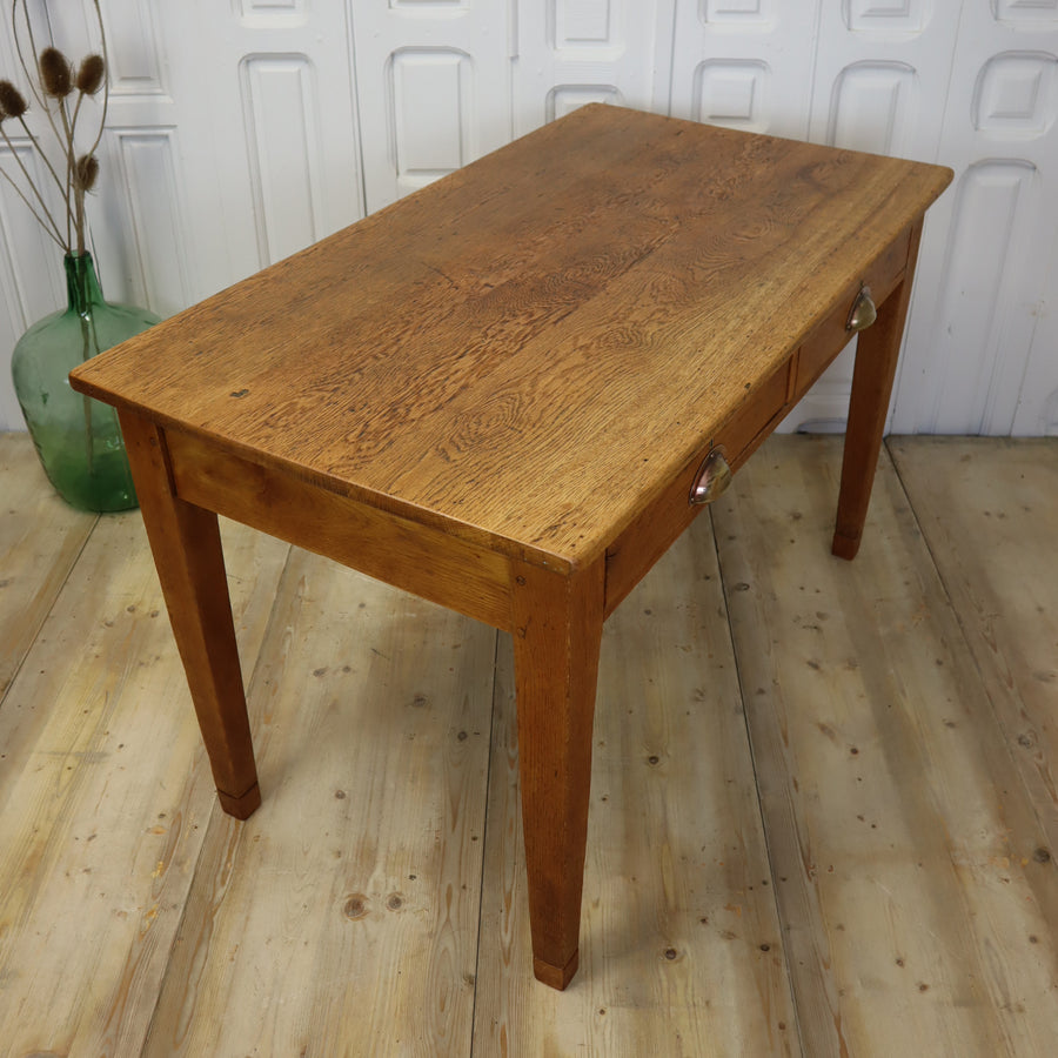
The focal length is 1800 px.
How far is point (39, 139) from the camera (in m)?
3.734
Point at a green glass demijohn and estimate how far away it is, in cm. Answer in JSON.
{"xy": [69, 413], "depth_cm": 375.4}
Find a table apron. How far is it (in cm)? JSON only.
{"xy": [342, 529], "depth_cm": 248.3}
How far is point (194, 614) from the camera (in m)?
2.757
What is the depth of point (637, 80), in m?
3.694
